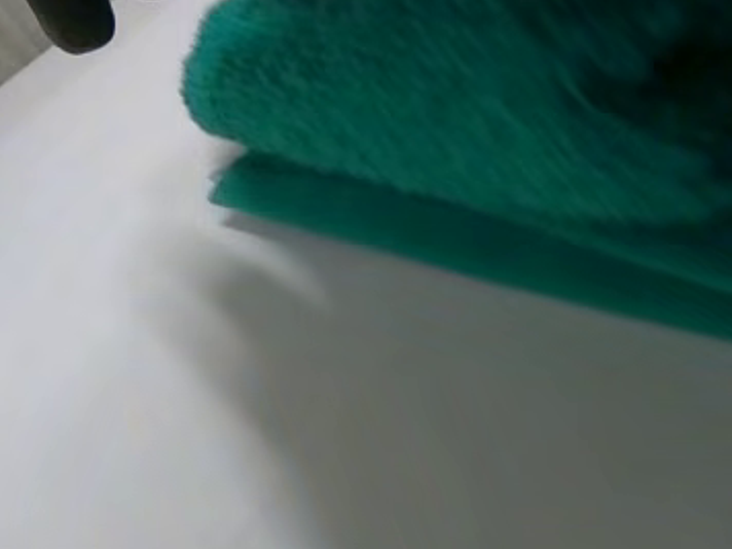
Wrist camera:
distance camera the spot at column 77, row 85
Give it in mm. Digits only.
446
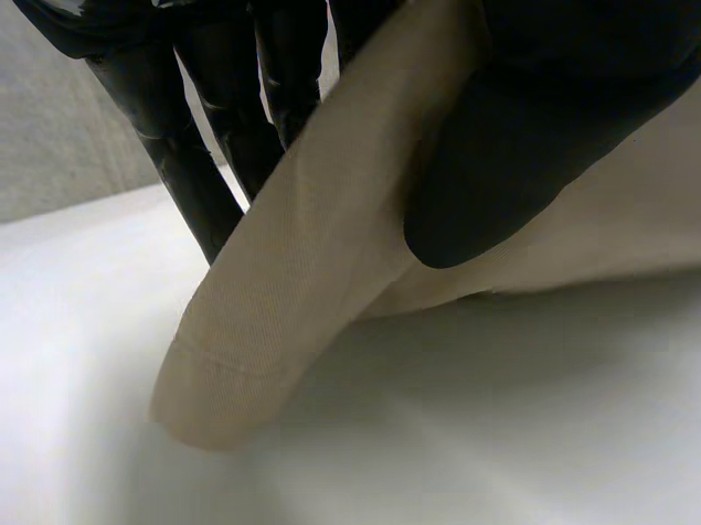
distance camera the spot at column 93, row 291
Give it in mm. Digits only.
270
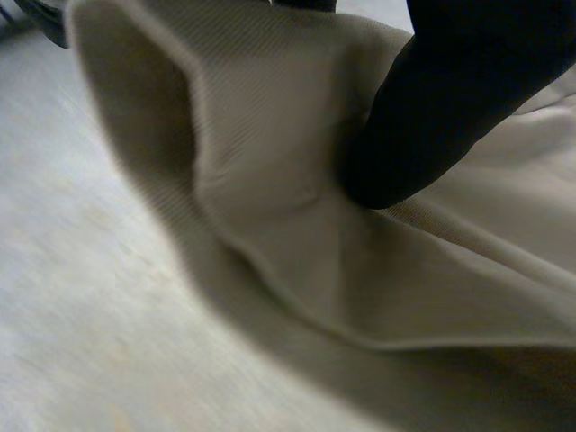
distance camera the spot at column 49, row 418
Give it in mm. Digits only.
610
